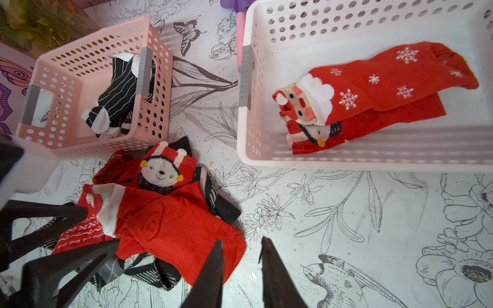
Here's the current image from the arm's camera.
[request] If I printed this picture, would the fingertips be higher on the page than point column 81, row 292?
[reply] yes
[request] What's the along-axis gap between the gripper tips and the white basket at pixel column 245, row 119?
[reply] about 0.131 m
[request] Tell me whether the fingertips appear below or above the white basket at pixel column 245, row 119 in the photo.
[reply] below
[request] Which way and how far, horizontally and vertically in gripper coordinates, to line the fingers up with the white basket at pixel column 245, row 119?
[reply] right 0.002 m / up 0.029 m
